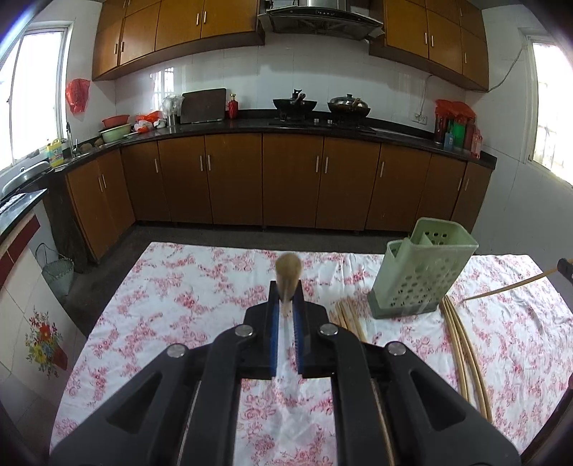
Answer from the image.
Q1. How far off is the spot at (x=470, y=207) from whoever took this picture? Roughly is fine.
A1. Roughly 1.4 metres

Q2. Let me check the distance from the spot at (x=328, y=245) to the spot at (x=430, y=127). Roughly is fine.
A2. Roughly 1.5 metres

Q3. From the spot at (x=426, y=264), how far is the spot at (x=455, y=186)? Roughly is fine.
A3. Roughly 1.6 metres

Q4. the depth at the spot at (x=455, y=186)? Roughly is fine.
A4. Roughly 1.3 metres

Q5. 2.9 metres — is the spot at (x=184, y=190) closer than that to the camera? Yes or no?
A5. Yes

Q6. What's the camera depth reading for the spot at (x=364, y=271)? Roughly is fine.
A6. Roughly 0.4 metres

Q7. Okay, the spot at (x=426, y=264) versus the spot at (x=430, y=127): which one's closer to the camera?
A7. The spot at (x=426, y=264)

